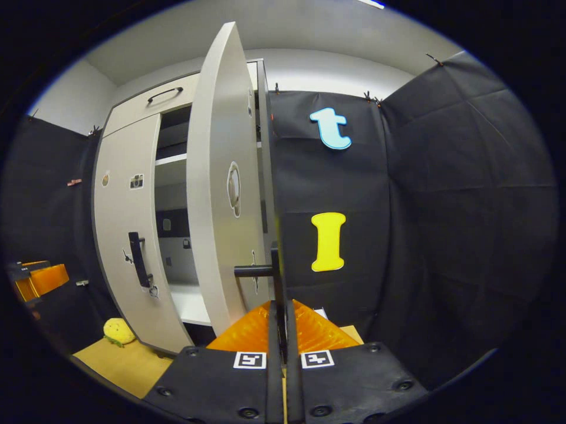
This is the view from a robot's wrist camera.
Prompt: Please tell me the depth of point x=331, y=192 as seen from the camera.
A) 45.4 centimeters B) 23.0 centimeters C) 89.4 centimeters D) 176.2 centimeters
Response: C

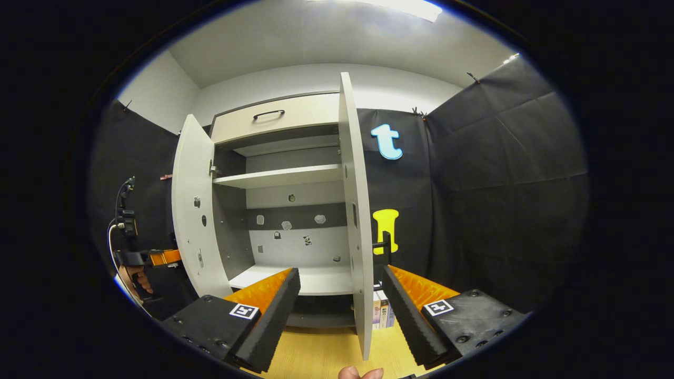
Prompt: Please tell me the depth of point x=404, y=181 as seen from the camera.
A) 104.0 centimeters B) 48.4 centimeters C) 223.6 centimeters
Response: A

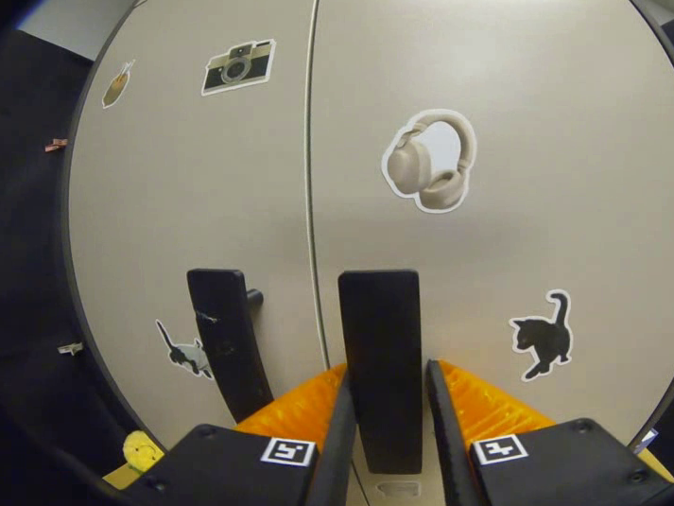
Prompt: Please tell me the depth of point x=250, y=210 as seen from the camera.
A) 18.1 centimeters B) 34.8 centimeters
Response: A

